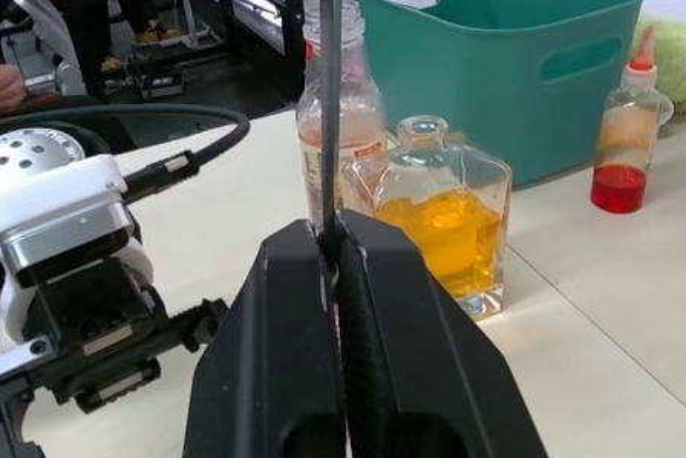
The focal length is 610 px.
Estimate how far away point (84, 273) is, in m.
0.23
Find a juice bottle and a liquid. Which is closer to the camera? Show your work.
Juice bottle: at (363, 111), depth ≈ 40.5 cm
Liquid: at (619, 184), depth ≈ 47.0 cm
Depths: 40.5 < 47.0
Closer: juice bottle
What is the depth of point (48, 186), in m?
0.23
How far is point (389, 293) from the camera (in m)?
0.07
